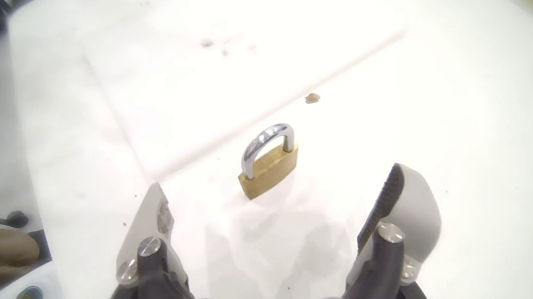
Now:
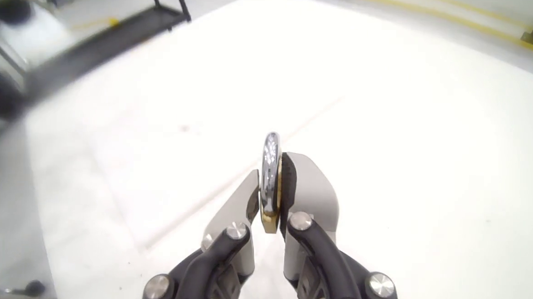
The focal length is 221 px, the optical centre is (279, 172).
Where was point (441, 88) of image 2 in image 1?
[506, 52]
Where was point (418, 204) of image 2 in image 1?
[478, 171]
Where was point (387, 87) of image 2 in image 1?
[451, 39]
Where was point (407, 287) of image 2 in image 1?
[460, 257]
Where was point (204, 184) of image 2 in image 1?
[230, 115]
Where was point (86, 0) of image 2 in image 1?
out of view
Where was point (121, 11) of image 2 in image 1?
out of view
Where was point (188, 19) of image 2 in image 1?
out of view
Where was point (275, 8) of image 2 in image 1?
out of view
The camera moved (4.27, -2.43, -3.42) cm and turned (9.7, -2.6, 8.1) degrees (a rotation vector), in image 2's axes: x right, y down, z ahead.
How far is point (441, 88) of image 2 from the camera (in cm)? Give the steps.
In image 1: (506, 52)
Lens distortion: too large to triangulate
Estimated depth ≈ 27.5 cm
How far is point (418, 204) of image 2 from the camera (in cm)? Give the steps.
In image 1: (478, 171)
Lens distortion: too large to triangulate
Estimated depth ≈ 19.9 cm
